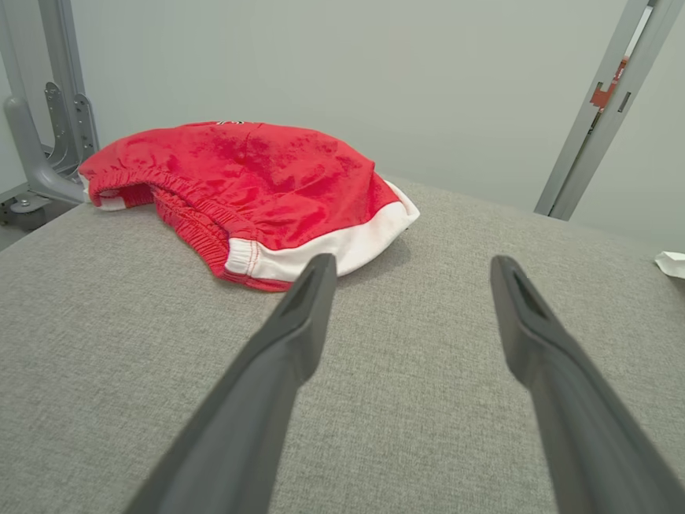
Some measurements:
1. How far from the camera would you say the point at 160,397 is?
20.5cm
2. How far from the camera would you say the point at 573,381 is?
6.4cm
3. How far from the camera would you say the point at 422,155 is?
72.7cm
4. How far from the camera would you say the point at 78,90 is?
85.1cm
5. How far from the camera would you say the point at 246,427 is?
6.6cm
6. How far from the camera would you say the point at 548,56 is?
57.9cm
